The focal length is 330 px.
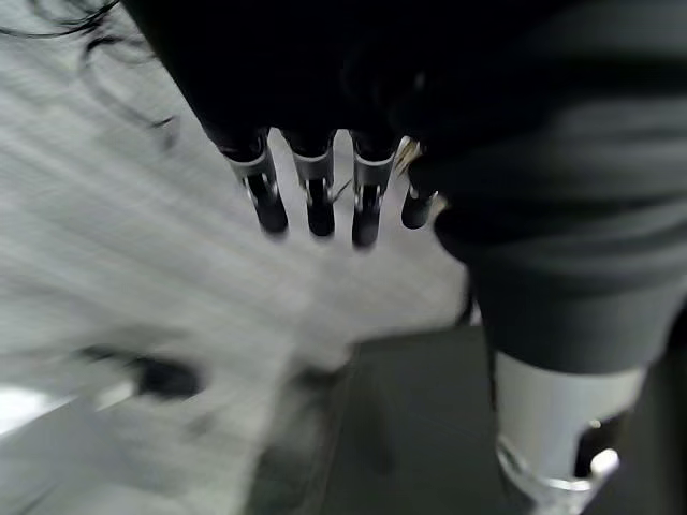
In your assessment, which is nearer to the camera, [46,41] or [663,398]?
[663,398]

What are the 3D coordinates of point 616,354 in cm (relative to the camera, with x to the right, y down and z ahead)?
(5.7, 1.6, 7.1)

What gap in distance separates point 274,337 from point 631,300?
0.62 metres

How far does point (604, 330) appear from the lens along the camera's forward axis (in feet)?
0.22

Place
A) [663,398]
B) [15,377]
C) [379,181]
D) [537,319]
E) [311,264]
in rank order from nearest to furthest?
[537,319], [379,181], [663,398], [15,377], [311,264]

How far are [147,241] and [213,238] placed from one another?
0.10 m

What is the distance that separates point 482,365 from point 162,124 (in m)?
0.67

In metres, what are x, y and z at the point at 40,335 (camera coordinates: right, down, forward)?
(-0.444, 0.082, 0.479)

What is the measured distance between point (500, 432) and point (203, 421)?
1.881 feet

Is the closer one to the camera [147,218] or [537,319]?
[537,319]

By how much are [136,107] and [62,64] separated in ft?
0.39

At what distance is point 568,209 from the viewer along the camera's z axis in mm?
57

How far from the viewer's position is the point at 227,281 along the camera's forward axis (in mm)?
622

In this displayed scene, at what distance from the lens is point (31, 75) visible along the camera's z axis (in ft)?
1.70

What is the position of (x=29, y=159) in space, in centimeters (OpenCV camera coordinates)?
(-48.8, -18.1, 50.5)

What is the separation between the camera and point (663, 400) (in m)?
0.20

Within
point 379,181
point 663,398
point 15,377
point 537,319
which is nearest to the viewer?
point 537,319

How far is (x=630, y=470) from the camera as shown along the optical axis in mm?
200

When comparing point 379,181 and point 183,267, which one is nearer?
point 379,181

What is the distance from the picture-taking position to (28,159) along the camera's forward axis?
50.4 centimetres

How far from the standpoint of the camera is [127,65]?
595mm

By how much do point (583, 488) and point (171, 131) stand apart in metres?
0.74

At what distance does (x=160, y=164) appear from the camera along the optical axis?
60.2cm
